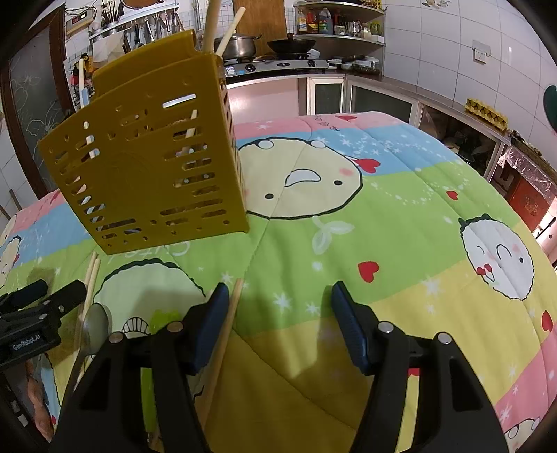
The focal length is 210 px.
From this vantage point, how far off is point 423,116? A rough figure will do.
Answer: About 34 inches.
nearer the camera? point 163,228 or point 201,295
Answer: Point 201,295 sits closer.
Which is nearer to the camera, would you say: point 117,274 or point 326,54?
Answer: Point 117,274, I think.
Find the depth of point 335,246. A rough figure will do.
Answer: Estimated at 6 inches.
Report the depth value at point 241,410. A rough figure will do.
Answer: 3 inches.
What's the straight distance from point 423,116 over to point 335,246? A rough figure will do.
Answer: Approximately 48 inches.
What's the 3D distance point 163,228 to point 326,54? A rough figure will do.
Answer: That's roughly 82 inches.
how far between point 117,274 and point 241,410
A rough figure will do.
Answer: ~6 inches
